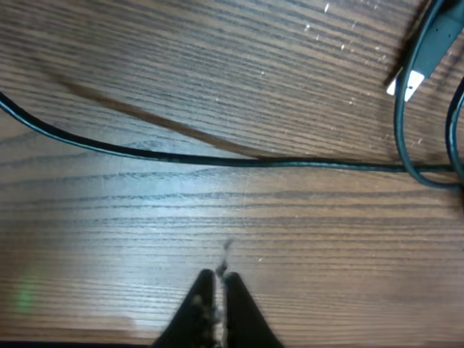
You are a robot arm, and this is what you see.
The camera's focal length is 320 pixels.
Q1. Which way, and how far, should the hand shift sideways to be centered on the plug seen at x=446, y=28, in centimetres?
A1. To line the gripper up with the plug seen at x=446, y=28, it needs to move 10 centimetres to the right.

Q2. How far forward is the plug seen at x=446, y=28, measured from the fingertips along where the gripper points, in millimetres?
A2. For the fingertips to be even with the plug seen at x=446, y=28, the arm must advance 81 millimetres.

